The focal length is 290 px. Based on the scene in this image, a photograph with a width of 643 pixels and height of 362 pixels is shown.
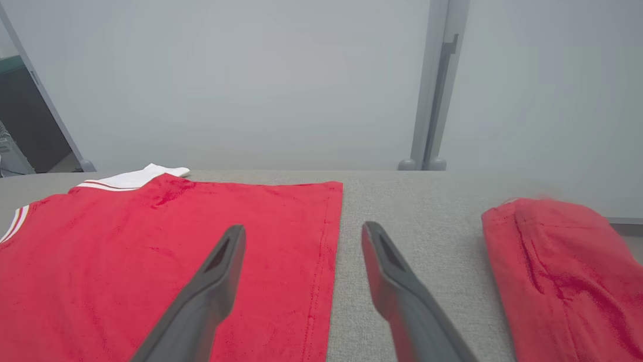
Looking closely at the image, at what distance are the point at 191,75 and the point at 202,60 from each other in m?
0.048

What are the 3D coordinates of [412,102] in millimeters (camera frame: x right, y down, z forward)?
(192, -165, 650)

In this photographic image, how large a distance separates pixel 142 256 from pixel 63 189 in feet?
0.930

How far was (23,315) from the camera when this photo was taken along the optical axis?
0.220m

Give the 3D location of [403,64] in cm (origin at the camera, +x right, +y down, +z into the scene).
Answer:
(16.3, -23.1, 61.5)

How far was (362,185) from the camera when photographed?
39.7cm

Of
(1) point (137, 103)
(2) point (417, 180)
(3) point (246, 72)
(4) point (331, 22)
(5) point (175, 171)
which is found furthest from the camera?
(1) point (137, 103)

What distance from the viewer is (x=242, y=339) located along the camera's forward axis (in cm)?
19.7

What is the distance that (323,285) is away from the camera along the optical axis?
240 millimetres

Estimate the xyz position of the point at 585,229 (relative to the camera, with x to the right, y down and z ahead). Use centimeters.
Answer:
(19.9, 3.7, 22.6)

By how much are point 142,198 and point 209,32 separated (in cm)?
41.7

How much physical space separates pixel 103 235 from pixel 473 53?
0.677 m

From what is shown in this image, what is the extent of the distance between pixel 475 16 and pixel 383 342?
590 mm

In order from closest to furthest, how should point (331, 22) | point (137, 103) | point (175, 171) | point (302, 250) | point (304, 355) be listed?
point (304, 355) < point (302, 250) < point (175, 171) < point (331, 22) < point (137, 103)

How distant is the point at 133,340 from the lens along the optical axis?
0.662 ft

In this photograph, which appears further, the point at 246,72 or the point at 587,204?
the point at 587,204

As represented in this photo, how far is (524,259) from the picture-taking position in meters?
0.225

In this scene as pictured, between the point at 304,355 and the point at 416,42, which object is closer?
the point at 304,355

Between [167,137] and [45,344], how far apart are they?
642 millimetres

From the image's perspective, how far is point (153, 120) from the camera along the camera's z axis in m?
0.740

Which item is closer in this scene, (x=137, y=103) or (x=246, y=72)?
(x=246, y=72)

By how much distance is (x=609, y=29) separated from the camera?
54.2cm

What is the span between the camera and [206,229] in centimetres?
31.4
